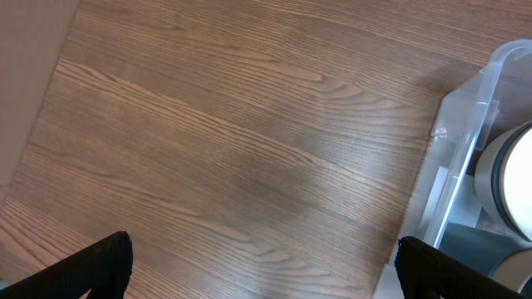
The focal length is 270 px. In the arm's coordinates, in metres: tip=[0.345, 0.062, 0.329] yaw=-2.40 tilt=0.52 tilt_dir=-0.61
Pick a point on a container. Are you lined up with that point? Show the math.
Container: pixel (486, 107)
Where the gripper would land: (291, 182)
Error right in the image: about 0.201 m
Error up in the image: about 0.089 m
Image right, in the arm's axes = (cos(yaw), sin(yaw)) = (cos(-2.40), sin(-2.40)) = (-0.737, -0.675)
Image up, in the arm's axes = (-sin(yaw), cos(yaw)) = (0.675, -0.737)
Move = error right * image right + error up * image up = 0.201 * (-0.737, -0.675) + 0.089 * (0.675, -0.737) = (-0.088, -0.201) m
New position = tip + move = (0.345, 0.062) + (-0.088, -0.201) = (0.257, -0.139) m
Distance to move = sqrt((-0.088)^2 + (-0.201)^2) = 0.219 m
Lined up (within 0.02 m)? 0.219 >= 0.02, so no
